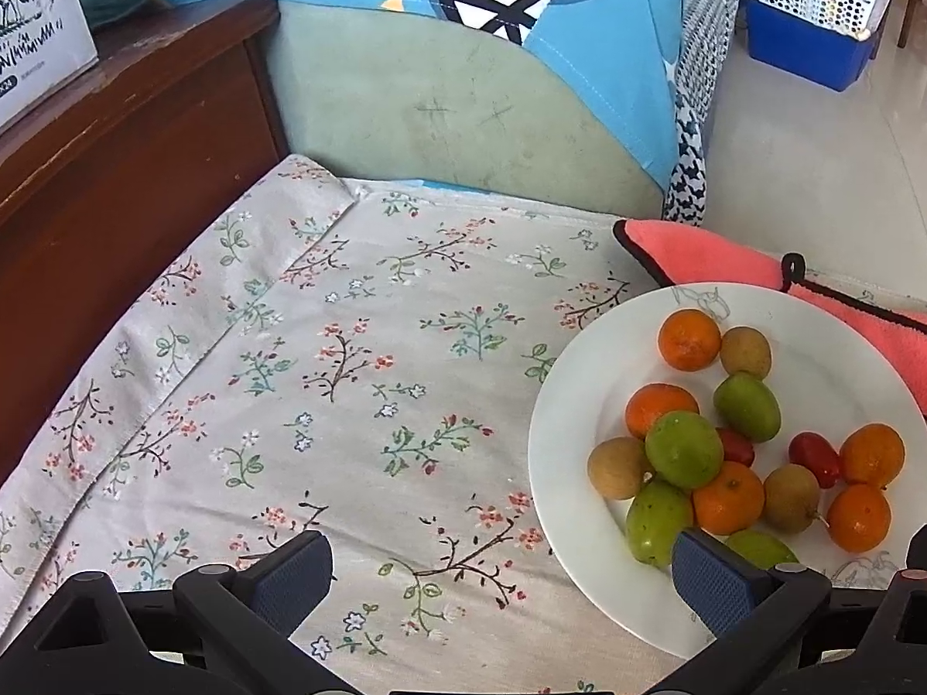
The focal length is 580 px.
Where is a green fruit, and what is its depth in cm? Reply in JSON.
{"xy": [681, 444], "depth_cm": 21.7}
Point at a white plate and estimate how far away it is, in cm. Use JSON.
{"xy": [832, 385], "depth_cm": 26.8}
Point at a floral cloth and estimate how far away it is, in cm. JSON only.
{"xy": [341, 361], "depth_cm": 31.8}
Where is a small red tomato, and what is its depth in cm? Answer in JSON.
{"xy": [810, 451], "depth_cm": 23.3}
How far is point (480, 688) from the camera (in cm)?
20.7
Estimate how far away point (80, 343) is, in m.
0.285
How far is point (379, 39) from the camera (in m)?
0.345
